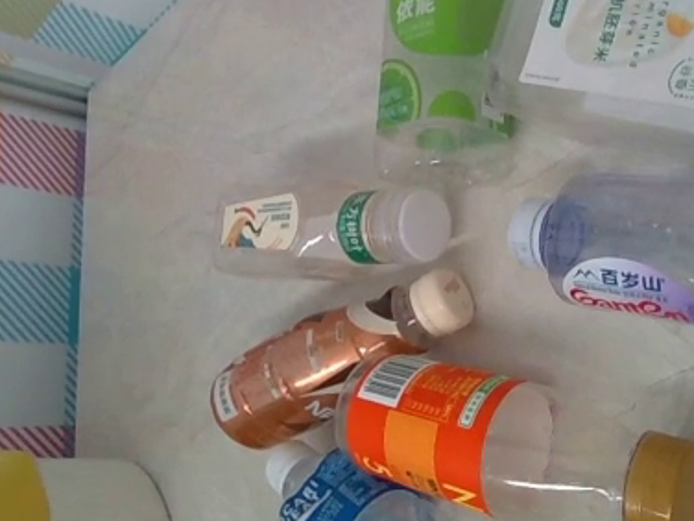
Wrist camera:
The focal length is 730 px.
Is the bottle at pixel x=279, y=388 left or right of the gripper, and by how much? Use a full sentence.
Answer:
For the fingers to line up with the bottle at pixel x=279, y=388, the hand should shift 2.5 inches to the left.
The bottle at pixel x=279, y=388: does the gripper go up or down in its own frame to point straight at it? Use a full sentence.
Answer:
For pointing at the bottle at pixel x=279, y=388, the required vertical shift in the gripper's own frame is down.
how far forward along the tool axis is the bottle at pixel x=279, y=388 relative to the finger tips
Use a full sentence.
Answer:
Projected onto the approach axis, the distance from the fingertips to the bottle at pixel x=279, y=388 comes to 9.4 inches.
